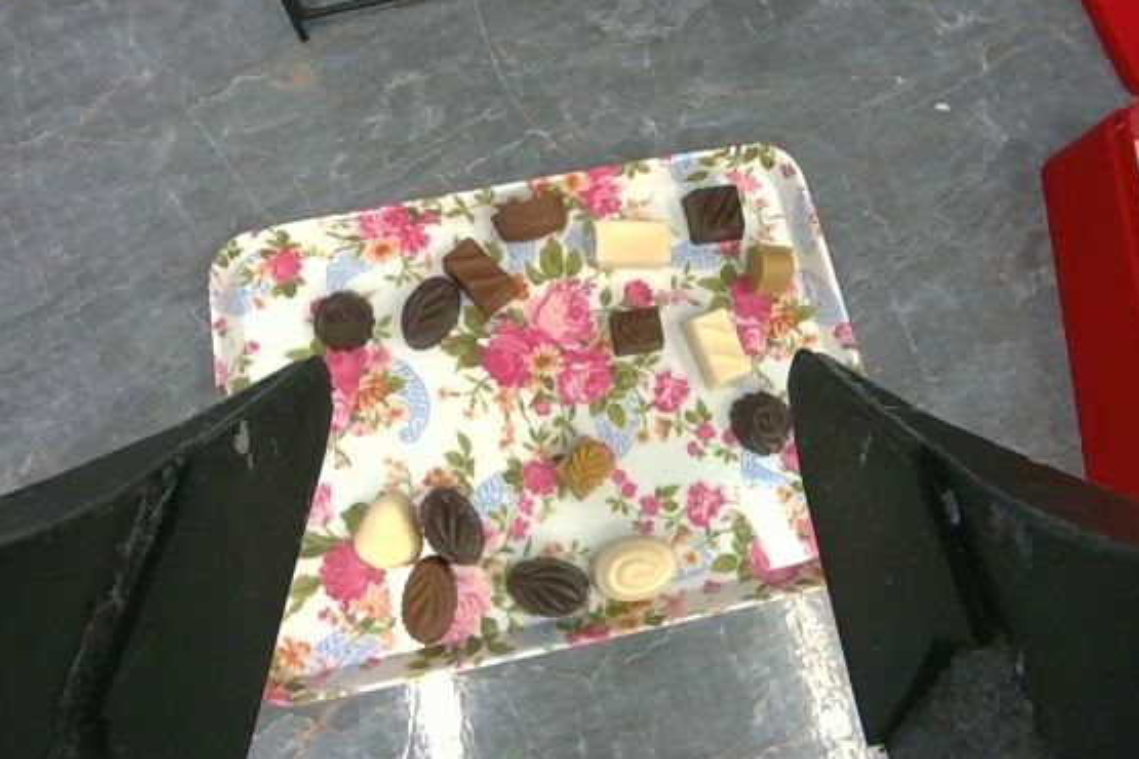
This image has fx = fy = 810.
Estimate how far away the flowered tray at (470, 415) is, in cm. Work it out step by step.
True span ~ 21.3 cm
Opposite edges: (500, 187), (583, 643)
Apparent span = sqrt((583 - 500)**2 + (643 - 187)**2) = 463 px
Distance = focal length * true span / apparent span = 810 * 21.3 / 463 = 37.3 cm
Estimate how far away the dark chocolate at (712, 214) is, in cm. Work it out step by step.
True span ~ 2.7 cm
Opposite edges: (686, 218), (741, 211)
Apparent span = sqrt((741 - 686)**2 + (218 - 211)**2) = 55 px
Distance = focal length * true span / apparent span = 810 * 2.7 / 55 = 39.8 cm
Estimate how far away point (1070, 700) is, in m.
0.069
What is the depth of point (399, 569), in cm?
35.6
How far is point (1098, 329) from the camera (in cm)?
37.6
